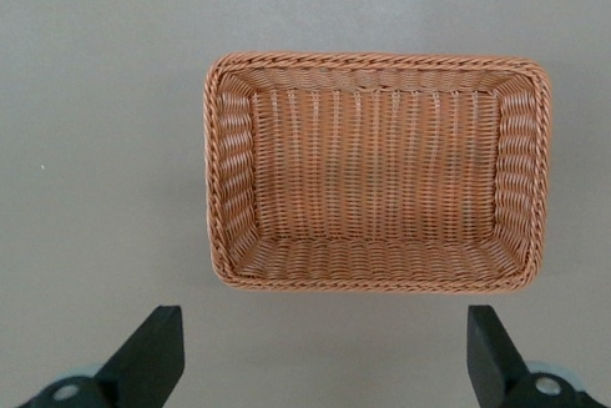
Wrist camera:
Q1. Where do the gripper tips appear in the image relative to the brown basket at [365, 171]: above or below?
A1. Below.

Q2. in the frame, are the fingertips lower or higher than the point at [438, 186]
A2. Lower.

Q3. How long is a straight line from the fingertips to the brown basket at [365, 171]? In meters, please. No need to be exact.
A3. 0.38 meters.

